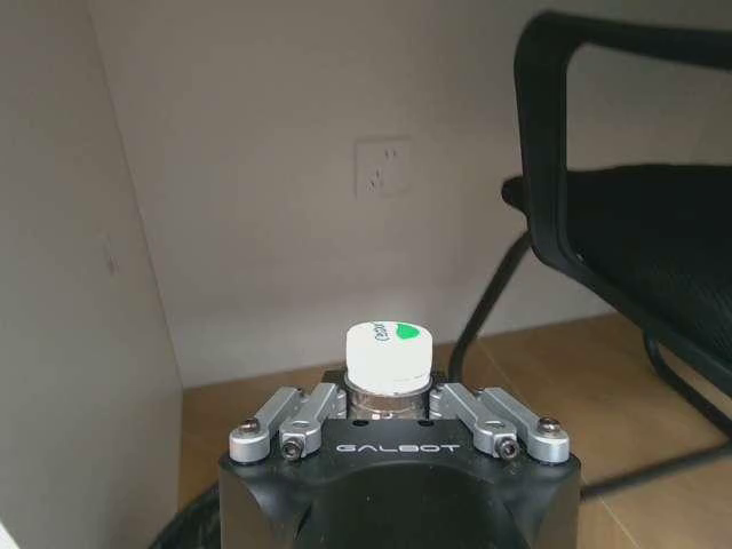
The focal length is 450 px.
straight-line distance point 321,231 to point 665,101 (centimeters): 64.9
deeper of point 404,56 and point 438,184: point 438,184
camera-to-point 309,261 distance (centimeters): 69.9
